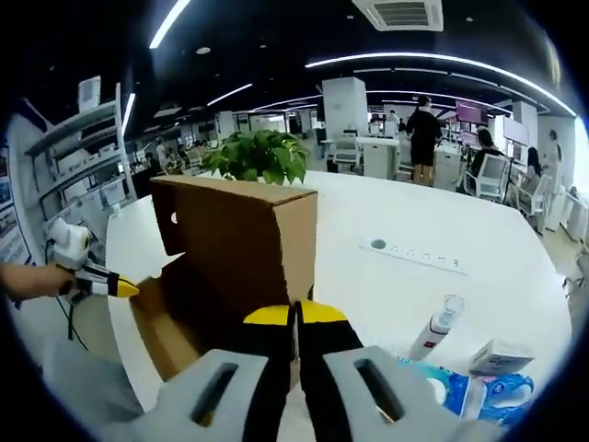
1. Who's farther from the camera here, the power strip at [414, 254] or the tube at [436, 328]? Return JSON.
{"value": "power strip"}
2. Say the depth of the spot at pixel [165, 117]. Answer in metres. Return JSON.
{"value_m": 4.659}
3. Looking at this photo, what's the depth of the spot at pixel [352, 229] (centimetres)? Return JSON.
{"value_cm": 52.7}
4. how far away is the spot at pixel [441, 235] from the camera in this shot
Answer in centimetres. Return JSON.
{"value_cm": 43.8}
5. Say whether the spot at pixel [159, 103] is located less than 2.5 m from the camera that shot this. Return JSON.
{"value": false}
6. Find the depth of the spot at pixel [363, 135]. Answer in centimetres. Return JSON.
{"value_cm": 488.8}
